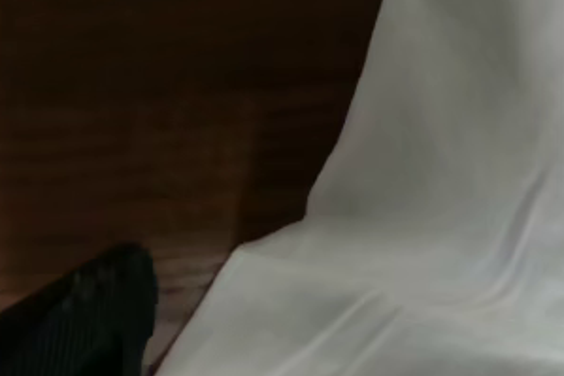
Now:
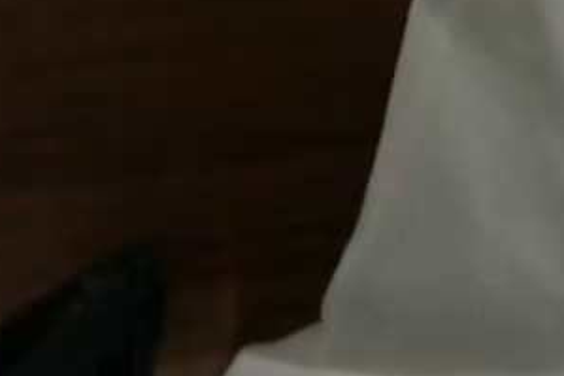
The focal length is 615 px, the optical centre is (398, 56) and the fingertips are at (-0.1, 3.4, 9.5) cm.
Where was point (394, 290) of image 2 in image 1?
[365, 200]
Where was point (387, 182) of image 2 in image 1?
[363, 115]
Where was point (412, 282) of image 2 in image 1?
[380, 194]
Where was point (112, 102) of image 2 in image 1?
[139, 35]
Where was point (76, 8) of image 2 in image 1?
out of view
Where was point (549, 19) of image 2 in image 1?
out of view
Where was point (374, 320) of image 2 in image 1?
[348, 223]
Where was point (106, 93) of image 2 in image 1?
[134, 27]
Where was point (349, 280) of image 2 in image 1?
[328, 188]
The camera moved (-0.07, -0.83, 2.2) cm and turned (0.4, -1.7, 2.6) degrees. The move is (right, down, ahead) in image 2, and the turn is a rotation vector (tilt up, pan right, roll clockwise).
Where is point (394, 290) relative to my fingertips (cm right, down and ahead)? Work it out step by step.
In image 1: (365, 200)
Lens distortion: small
With the camera's turn undone = (365, 200) rotated by (-0.4, 1.7, -2.6) degrees = (390, 205)
Shift in y = 205 - 290 = -85 px
Pixels from centre = 205 - 56 = 149 px
Depth = (focal length * move down - pixels from centre * move ahead) / shift = (615 * (-0.83) - 149 * 2.2) / (-85) = (-510.45 - 327.8) / (-85) = -838.25 / (-85) = 9.9 cm
Right of the camera = (x - centre x) * depth / focal length = (394 - 398) * 9.9 / 615 = -0.1 cm
Down from the camera = (y - centre y) * depth / focal length = (290 - 56) * 9.9 / 615 = 3.8 cm
From the fingertips = (right, down, depth) - fingertips = (-0.1, 3.8, 9.9) - (-0.1, 3.4, 9.5) = (0.0, 0.4, 0.4) cm
If I closed now, would that point be between the fingertips? yes
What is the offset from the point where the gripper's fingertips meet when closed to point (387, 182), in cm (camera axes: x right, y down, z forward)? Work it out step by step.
In image 1: (363, 115)
Lens distortion: small
With the camera's turn undone = (363, 115) rotated by (-0.4, 1.7, -2.6) degrees = (384, 120)
Shift in y = 120 - 182 = -62 px
Pixels from centre = 120 - 56 = 64 px
Depth = (focal length * move down - pixels from centre * move ahead) / shift = (615 * (-0.83) - 64 * 2.2) / (-62) = (-510.45 - 140.8) / (-62) = -651.25 / (-62) = 10.5 cm
Right of the camera = (x - centre x) * depth / focal length = (387 - 398) * 10.5 / 615 = -0.2 cm
Down from the camera = (y - centre y) * depth / focal length = (182 - 56) * 10.5 / 615 = 2.2 cm
From the fingertips = (right, down, depth) - fingertips = (-0.2, 2.2, 10.5) - (-0.1, 3.4, 9.5) = (-0.1, -1.2, 1.0) cm
If I closed now, would that point be between the fingertips? maybe
